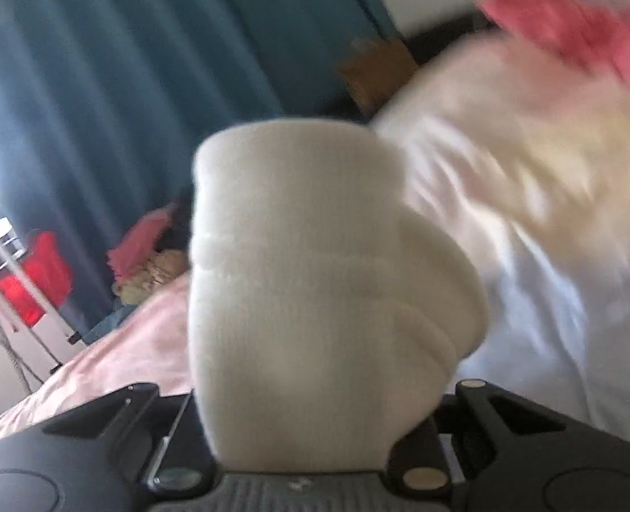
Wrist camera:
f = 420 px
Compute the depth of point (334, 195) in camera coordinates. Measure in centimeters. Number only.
6.1
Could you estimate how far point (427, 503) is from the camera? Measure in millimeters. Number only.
52
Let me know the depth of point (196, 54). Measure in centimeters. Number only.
143.9
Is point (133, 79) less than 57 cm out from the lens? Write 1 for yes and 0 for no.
0
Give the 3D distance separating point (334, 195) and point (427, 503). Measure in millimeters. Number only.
47
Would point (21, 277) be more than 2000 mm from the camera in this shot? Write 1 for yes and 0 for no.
0
